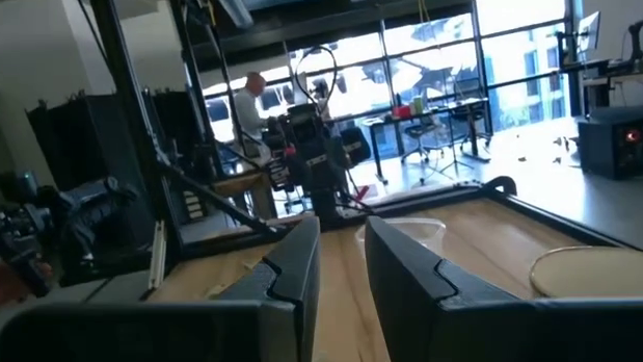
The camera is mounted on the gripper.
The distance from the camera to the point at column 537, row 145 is 13.8 ft.
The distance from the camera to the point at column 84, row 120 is 9.7 ft.
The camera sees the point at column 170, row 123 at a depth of 10.1 ft.
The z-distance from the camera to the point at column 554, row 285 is 0.8 ft.
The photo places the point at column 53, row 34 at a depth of 9.7 ft.
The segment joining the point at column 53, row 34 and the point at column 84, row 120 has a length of 2.7 ft.
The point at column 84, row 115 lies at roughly 9.7 ft from the camera.
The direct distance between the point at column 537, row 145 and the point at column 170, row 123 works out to 13.9 ft.
